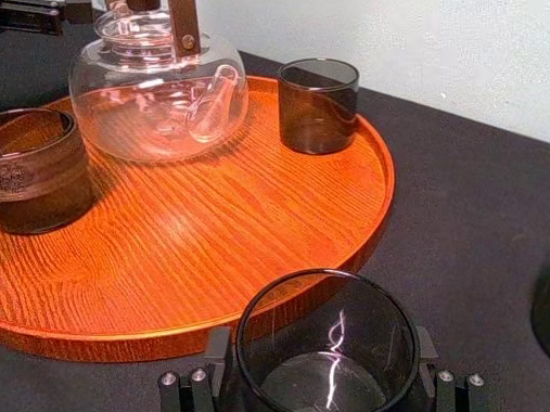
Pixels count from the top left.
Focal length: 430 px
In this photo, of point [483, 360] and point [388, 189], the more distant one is point [388, 189].
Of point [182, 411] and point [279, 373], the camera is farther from point [279, 373].
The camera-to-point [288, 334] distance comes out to 19.5 cm.
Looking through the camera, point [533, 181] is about 32.8 cm away.
